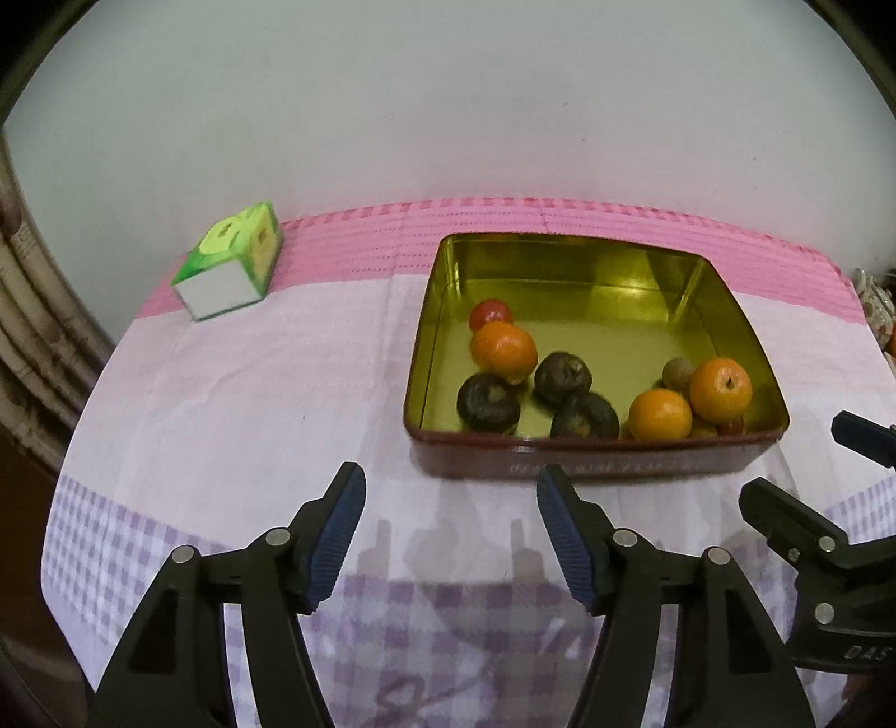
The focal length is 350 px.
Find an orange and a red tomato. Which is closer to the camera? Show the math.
Orange: pixel (502, 350), depth ≈ 20.1 cm
Red tomato: pixel (490, 309), depth ≈ 23.6 cm
Compare the depths: 20.1 < 23.6
Closer to the camera: orange
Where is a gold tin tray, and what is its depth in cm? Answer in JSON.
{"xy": [630, 307], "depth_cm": 26.5}
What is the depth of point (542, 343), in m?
0.248
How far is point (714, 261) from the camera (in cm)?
30.3
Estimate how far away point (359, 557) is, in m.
0.169
